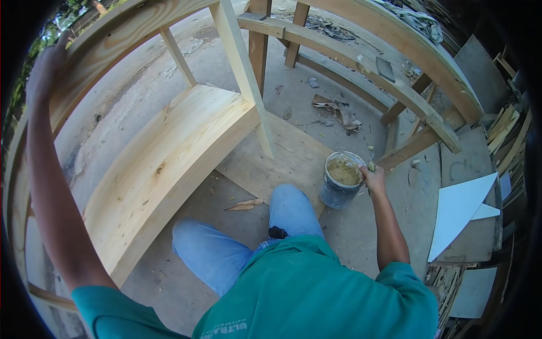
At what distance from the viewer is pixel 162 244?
0.70 metres

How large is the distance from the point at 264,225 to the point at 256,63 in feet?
2.46

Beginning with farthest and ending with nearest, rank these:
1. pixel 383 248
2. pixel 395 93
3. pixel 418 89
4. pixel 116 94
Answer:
pixel 116 94 → pixel 418 89 → pixel 395 93 → pixel 383 248

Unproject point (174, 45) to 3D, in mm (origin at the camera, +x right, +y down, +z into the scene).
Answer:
(-378, -497, 477)

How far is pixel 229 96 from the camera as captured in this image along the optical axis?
0.53m

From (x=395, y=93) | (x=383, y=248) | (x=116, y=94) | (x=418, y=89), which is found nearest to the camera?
(x=383, y=248)

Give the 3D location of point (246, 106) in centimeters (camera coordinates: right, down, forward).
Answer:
(-7.1, -19.0, 48.1)

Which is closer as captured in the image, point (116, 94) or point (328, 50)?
point (328, 50)

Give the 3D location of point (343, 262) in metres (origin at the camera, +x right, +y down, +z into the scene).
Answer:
(0.369, 0.460, 0.753)

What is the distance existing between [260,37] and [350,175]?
28.17 inches

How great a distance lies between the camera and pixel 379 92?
122.5cm

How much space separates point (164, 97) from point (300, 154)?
3.343ft

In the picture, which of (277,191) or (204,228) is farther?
(277,191)

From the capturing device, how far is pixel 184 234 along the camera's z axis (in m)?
0.50

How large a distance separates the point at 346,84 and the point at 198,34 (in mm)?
1543

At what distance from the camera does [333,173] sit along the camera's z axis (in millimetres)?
745

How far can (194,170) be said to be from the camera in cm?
41.2

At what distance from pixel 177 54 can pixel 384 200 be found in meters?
0.88

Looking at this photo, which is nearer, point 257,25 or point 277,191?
point 257,25

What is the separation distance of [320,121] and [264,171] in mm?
471

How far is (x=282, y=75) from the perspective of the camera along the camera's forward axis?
111.7 centimetres

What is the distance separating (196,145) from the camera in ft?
1.42

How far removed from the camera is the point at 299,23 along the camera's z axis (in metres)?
0.76
